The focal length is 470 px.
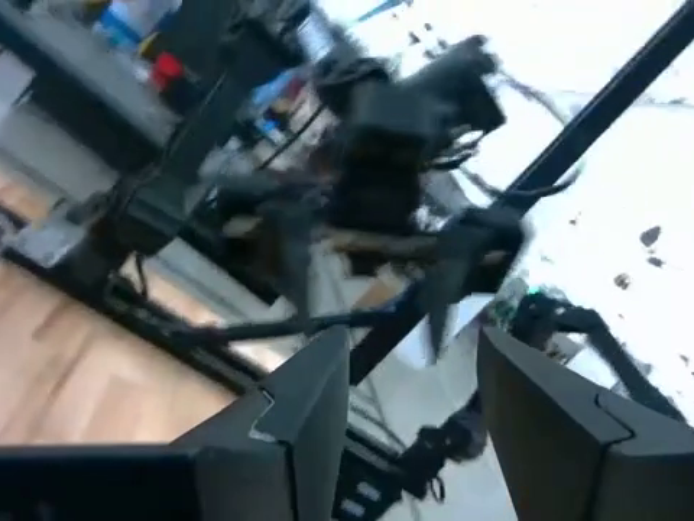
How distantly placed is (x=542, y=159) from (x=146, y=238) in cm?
45.6

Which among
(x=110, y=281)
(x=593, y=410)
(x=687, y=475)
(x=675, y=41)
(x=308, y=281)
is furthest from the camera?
(x=110, y=281)

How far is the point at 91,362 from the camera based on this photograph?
1.695 ft

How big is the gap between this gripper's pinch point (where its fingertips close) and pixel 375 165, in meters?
0.177

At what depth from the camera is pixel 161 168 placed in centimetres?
54.9

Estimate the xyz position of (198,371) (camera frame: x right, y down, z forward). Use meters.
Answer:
(-0.199, 0.149, 0.639)

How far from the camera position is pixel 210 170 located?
1.854 feet

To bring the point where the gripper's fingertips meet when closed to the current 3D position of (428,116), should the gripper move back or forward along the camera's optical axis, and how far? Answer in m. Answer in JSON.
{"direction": "forward", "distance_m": 0.148}

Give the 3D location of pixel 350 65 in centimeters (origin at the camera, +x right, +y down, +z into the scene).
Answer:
(0.3, -15.3, 37.0)

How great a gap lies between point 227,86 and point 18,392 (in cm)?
37.2

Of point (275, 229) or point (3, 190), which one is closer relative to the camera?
point (275, 229)

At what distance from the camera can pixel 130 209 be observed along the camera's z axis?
1.740 feet

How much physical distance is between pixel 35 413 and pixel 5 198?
13.00 inches

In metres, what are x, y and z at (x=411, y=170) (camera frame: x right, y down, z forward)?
(0.037, -0.052, 0.268)

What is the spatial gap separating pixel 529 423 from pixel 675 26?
585mm

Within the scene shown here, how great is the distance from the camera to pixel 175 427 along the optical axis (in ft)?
1.737

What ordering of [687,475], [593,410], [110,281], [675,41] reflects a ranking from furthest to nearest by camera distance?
[110,281]
[675,41]
[593,410]
[687,475]

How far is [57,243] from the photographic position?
1.923 feet

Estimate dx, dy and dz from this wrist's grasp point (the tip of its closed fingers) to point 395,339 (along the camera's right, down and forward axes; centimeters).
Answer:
(5.4, 9.3, 56.1)

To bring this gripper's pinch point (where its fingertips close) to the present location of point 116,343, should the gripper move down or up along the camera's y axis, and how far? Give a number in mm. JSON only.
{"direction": "down", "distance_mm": 79}

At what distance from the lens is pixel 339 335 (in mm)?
100

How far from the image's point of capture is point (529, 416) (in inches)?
2.99

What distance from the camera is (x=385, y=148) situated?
0.259 metres

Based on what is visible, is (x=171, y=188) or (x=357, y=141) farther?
(x=171, y=188)

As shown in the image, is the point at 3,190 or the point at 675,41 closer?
the point at 675,41

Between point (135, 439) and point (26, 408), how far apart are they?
4.00 inches

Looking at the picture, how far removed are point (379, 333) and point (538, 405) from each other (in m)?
0.604
